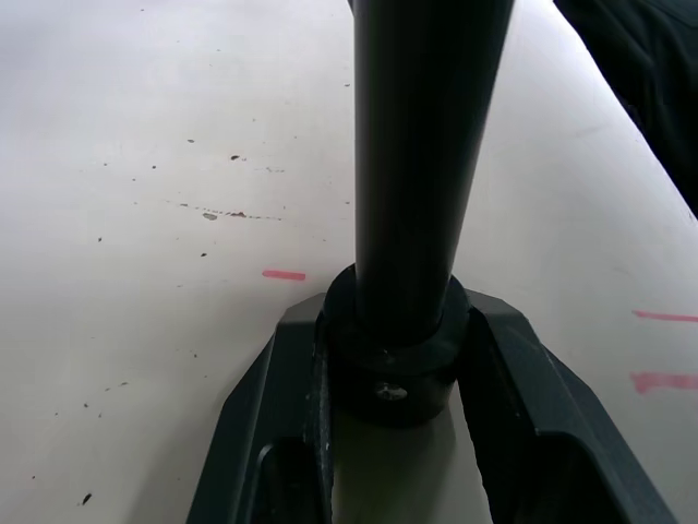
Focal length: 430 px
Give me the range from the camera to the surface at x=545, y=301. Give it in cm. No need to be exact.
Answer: 11
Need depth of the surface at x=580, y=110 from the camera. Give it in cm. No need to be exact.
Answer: 18
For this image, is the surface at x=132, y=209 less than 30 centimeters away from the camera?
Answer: yes
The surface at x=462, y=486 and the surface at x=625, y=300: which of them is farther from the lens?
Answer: surface at x=625, y=300
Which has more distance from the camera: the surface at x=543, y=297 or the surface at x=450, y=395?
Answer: surface at x=543, y=297
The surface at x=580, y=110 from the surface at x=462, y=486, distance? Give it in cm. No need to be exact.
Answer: 17
